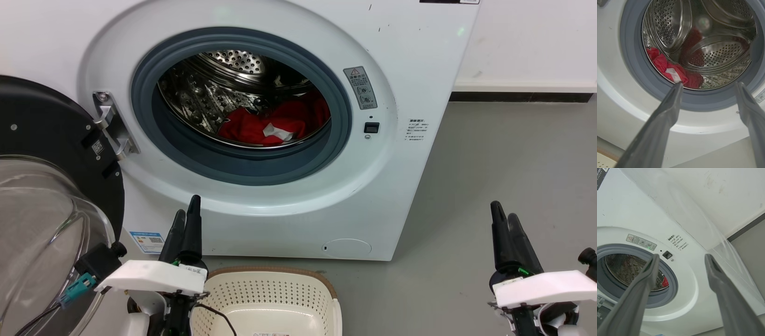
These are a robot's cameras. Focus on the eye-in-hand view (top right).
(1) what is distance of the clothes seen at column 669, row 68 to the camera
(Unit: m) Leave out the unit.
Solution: 0.498
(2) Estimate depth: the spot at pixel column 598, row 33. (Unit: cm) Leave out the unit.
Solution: 31.1
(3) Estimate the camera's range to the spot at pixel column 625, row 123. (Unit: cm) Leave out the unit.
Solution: 44.2
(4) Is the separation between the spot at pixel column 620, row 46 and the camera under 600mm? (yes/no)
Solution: Yes.
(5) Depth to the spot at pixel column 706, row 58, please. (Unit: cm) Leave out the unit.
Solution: 70.4
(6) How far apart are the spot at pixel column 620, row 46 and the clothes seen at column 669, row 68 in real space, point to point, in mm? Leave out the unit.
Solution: 200
